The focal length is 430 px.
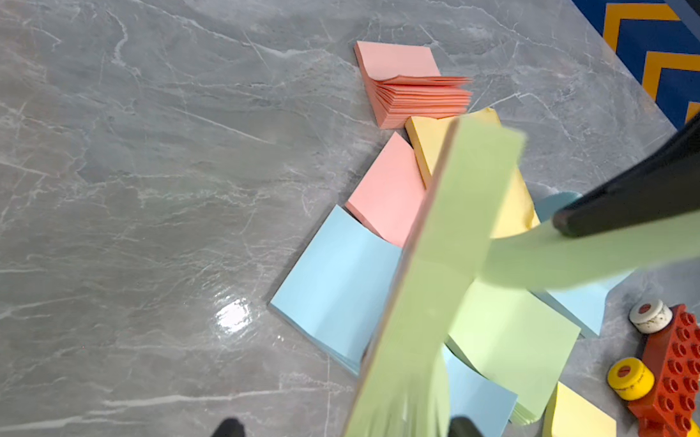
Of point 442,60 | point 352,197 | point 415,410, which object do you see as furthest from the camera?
point 442,60

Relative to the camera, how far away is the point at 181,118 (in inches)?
10.64

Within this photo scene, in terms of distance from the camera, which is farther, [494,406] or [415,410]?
[494,406]

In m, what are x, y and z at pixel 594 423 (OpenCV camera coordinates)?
(0.166, 0.130, 0.299)

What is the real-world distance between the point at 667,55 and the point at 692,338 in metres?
0.401

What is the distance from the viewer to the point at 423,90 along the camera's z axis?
0.324 meters

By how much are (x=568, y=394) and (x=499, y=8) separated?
0.376 m

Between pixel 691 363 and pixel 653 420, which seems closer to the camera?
pixel 653 420

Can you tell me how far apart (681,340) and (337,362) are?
0.897 feet

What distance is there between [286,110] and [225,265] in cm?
11.7

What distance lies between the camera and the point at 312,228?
0.919 feet

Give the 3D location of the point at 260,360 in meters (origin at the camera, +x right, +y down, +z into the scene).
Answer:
(-0.049, 0.072, 0.237)

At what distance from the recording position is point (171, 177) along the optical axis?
10.00 inches

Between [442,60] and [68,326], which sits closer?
[68,326]

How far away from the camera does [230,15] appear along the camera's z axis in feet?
1.042

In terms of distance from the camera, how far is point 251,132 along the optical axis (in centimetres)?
28.8

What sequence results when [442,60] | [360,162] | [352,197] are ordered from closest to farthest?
[352,197]
[360,162]
[442,60]

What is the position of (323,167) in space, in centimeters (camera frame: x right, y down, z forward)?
(-1.9, -3.4, 30.1)

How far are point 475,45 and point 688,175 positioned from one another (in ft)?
1.255

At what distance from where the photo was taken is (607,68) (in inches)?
20.23

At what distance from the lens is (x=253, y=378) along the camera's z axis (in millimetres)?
232

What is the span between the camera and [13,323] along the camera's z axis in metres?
0.199

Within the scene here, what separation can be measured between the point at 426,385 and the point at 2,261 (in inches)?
8.50
